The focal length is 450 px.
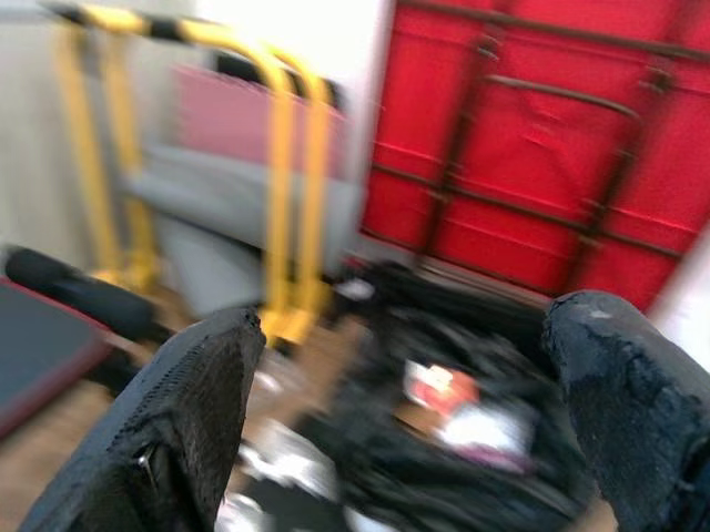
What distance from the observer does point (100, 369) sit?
543 mm

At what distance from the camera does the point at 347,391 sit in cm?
86.2

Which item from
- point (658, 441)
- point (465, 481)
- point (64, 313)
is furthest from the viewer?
point (465, 481)

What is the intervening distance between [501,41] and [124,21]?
31.69 inches

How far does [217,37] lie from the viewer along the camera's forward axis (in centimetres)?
91.6

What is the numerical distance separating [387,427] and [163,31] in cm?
90.9

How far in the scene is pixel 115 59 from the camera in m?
1.008

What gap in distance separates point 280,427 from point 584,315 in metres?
1.009

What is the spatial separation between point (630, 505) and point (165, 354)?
0.258ft

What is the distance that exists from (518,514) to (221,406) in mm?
891

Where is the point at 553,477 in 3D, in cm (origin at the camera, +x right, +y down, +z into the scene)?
(37.4, 40.7, 85.2)

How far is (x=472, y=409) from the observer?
965 millimetres

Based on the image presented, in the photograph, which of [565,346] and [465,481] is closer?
[565,346]

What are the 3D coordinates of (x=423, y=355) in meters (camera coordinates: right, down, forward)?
(0.155, 0.213, 1.034)

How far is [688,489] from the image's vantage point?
0.064 metres

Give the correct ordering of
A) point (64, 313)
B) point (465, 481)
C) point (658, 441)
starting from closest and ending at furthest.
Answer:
1. point (658, 441)
2. point (64, 313)
3. point (465, 481)

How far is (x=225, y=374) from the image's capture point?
0.081 m

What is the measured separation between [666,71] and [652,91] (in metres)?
0.041

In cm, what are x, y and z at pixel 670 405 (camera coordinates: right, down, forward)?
(4.5, 2.1, 6.5)

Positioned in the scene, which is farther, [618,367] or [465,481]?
[465,481]

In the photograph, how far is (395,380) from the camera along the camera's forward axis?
920 millimetres

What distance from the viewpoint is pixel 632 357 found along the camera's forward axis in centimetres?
7.3

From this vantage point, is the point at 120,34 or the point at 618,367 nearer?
the point at 618,367
